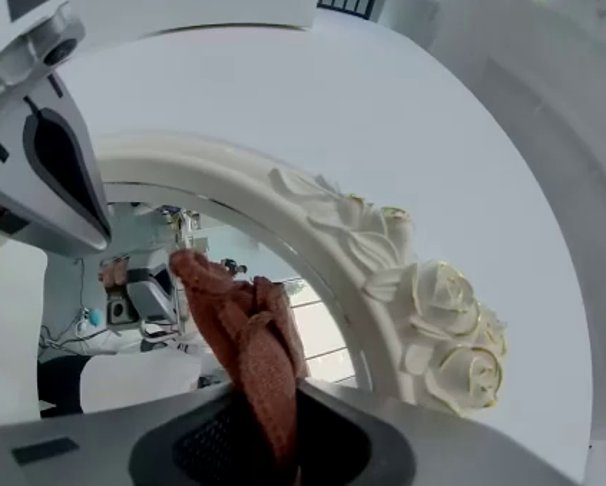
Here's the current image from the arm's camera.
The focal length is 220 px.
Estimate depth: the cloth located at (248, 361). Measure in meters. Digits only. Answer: 0.078
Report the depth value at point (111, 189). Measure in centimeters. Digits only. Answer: 17.5
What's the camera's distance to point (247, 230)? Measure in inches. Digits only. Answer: 7.5
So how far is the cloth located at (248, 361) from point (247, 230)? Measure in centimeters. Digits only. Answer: 13.0
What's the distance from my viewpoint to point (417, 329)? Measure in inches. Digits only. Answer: 4.5
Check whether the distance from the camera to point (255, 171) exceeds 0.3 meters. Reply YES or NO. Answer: NO
